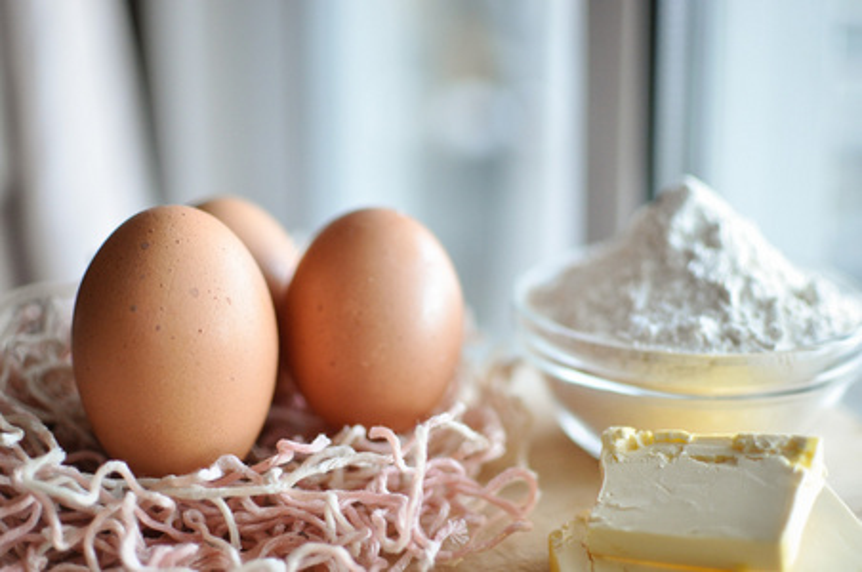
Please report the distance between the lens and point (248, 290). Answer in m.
Looks like 0.285 metres.
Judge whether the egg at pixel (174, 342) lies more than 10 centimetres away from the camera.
Yep.
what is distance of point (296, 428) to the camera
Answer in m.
The depth is 0.315 metres.
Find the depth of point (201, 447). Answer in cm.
Roughly 28.0 centimetres.
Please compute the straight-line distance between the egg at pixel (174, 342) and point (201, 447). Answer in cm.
The distance is about 2.4 centimetres.
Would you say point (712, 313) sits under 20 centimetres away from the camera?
Nope.
